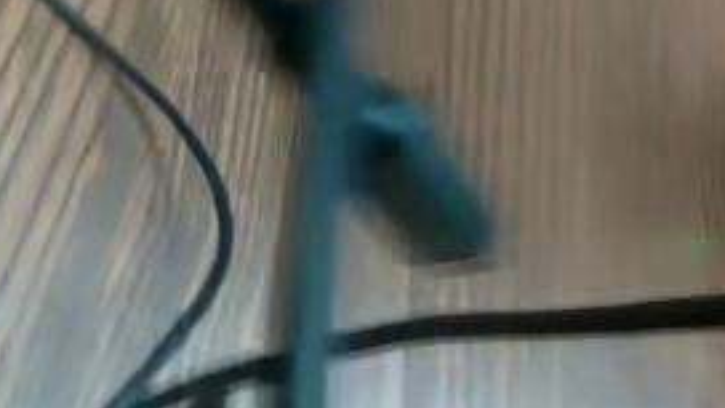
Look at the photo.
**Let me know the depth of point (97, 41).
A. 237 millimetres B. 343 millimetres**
A

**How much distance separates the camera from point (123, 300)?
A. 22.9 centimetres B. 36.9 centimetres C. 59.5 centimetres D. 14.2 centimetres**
A

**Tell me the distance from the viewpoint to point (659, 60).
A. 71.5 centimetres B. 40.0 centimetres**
B

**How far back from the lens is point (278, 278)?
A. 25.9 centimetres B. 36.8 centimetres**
A

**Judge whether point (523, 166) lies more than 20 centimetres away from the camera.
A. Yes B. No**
A

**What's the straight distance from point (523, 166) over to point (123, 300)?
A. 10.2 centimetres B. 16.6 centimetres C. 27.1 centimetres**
B

